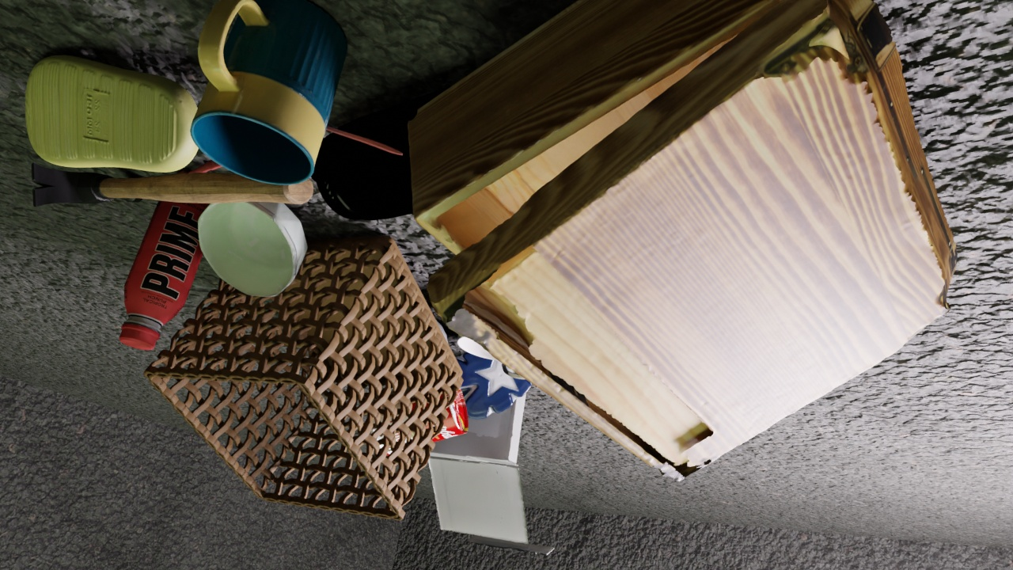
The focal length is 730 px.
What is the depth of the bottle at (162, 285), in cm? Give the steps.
Opposite edges: (191, 203), (134, 348)
Physical size parallel to the image plane ~ 16.8 cm
Apparent size = sqrt((191 - 134)**2 + (348 - 203)**2) = 156 px
Depth = focal length * physical size / apparent size = 730 * 16.8 / 156 = 78.6 cm
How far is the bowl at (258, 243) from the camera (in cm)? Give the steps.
Opposite edges: (199, 246), (306, 246)
Physical size parallel to the image plane ~ 11.6 cm
Apparent size = 306 - 199 = 107 px
Depth = focal length * physical size / apparent size = 730 * 11.6 / 107 = 79.1 cm
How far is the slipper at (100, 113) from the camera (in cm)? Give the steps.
Opposite edges: (25, 103), (196, 112)
Physical size parallel to the image plane ~ 14.5 cm
Apparent size = sqrt((196 - 25)**2 + (112 - 103)**2) = 171 px
Depth = focal length * physical size / apparent size = 730 * 14.5 / 171 = 61.9 cm
